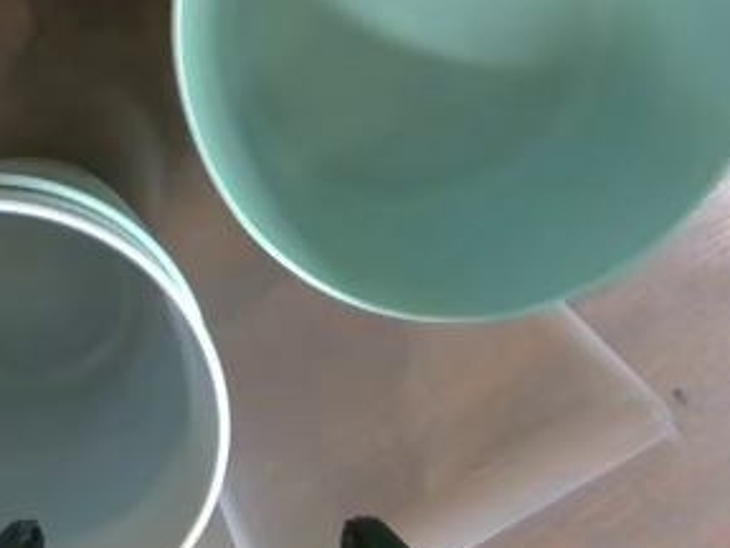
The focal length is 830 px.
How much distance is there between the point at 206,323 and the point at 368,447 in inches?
2.75

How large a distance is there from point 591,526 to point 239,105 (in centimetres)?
19.5

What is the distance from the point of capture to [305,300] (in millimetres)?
249

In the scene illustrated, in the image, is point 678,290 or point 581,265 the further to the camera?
point 678,290

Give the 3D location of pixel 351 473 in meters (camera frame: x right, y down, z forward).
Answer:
(-0.006, 0.065, 0.274)

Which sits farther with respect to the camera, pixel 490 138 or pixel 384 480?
pixel 384 480

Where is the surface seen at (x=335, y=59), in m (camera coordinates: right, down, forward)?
(-0.009, -0.058, 0.227)

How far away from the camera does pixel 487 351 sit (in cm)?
27.2

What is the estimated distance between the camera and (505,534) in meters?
0.298

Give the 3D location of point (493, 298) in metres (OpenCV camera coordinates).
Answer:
(0.027, 0.005, 0.188)

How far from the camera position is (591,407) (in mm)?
289

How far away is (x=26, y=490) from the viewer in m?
0.192

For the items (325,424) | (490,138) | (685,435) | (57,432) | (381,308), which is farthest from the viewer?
(685,435)

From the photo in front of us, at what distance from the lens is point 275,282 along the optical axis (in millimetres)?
244

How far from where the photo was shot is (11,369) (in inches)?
8.89

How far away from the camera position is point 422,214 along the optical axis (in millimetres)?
221

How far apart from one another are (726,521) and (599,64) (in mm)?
184

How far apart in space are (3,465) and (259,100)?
0.118 metres

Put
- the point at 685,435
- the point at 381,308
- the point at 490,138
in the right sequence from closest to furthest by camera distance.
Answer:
1. the point at 381,308
2. the point at 490,138
3. the point at 685,435

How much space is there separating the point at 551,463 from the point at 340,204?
127 millimetres

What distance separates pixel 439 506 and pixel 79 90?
0.179 meters

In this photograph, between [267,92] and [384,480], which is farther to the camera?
[384,480]

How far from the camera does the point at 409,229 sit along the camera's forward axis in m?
0.215
